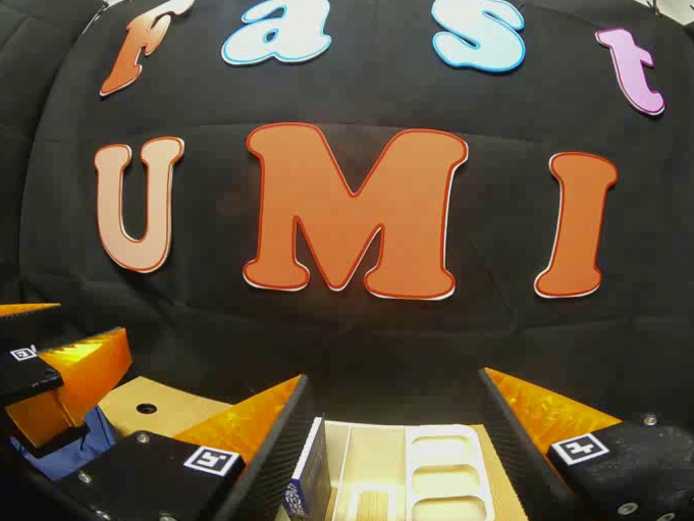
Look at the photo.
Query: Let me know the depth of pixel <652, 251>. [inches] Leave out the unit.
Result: 17.0
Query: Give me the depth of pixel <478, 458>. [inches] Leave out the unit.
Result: 12.7
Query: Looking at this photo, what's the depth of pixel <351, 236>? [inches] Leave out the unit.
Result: 18.2
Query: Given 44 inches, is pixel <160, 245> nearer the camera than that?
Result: Yes.
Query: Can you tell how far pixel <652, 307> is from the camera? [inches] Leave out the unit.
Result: 17.8
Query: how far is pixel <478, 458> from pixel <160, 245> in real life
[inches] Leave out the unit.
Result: 24.0
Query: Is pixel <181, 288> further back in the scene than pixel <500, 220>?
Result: Yes.
